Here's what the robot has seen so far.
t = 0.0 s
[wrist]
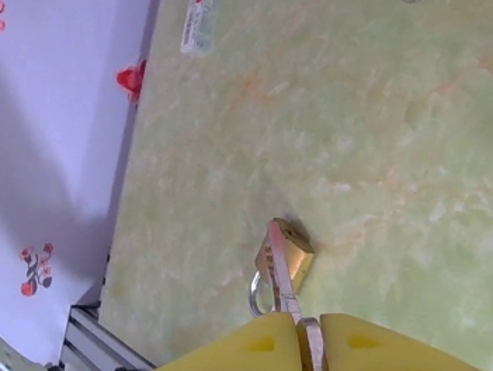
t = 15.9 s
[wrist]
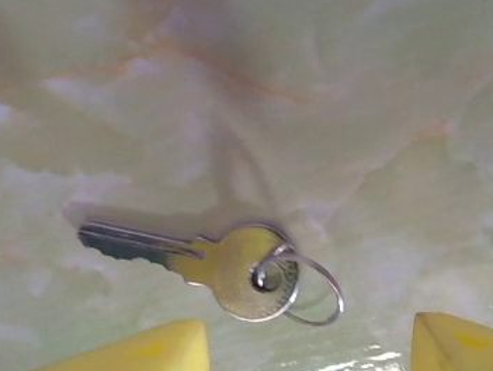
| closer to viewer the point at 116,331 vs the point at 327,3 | The point at 327,3 |
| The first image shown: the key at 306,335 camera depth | 8.3 centimetres |
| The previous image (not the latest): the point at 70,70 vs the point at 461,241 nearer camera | The point at 461,241 |
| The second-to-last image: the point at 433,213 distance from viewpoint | 31.3 centimetres |
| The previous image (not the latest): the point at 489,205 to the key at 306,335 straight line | 23.5 centimetres |
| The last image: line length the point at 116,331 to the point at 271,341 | 3.3 centimetres |
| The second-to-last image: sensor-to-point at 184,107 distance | 60.4 centimetres |
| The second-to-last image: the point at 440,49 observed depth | 32.4 centimetres |
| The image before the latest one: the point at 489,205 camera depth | 28.4 centimetres |
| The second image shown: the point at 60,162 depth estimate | 10.8 centimetres |
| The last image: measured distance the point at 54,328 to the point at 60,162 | 3.7 centimetres |
